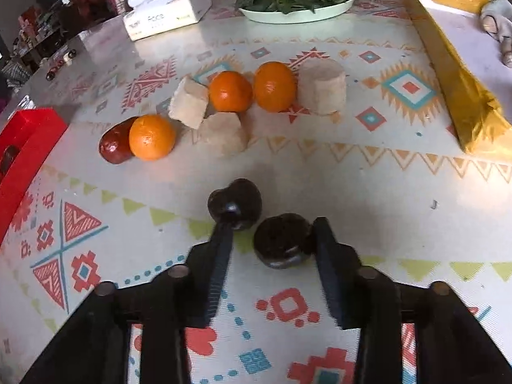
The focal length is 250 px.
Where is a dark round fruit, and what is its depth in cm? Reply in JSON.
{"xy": [283, 240], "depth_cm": 10.8}
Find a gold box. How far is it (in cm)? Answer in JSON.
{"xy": [468, 104], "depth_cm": 12.5}
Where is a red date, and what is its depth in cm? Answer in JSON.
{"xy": [115, 145], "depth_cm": 17.0}
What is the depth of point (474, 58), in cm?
19.5
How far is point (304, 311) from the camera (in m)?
0.10
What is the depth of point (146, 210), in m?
0.15
